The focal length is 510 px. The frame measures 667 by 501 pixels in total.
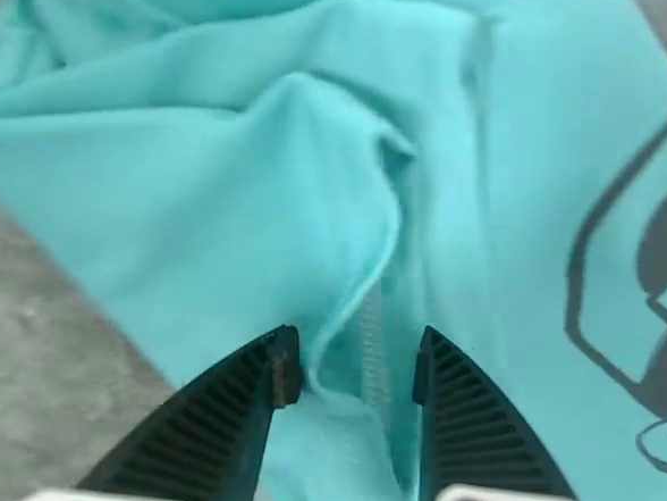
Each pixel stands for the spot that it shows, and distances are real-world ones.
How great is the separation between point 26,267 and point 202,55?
0.233ft

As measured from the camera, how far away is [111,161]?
0.118m

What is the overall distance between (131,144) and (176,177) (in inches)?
0.47

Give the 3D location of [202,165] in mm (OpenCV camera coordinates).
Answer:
(-30, -20, 120)

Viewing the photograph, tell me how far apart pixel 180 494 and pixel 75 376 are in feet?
0.271

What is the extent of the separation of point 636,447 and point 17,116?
0.595 feet

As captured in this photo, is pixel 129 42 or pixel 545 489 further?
pixel 129 42

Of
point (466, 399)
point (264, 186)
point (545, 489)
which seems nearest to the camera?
point (545, 489)

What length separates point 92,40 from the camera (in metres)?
0.111

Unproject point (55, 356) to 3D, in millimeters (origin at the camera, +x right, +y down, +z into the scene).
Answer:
(-77, 29, 143)

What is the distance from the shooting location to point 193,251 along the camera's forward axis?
0.128 meters

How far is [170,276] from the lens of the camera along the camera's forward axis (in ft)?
0.426

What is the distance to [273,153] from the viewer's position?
12.2 centimetres

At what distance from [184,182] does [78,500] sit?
2.80 inches

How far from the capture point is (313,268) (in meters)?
0.132

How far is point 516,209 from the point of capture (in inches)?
5.04

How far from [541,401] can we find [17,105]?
150 millimetres

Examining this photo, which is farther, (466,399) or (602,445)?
(602,445)

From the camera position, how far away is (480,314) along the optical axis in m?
0.136

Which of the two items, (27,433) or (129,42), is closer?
(129,42)

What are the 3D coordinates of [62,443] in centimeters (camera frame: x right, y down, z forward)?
(-8.1, 5.8, 15.4)

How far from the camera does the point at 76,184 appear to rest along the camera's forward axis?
11.9 cm

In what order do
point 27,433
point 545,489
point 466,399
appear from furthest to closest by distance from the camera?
point 27,433 > point 466,399 > point 545,489
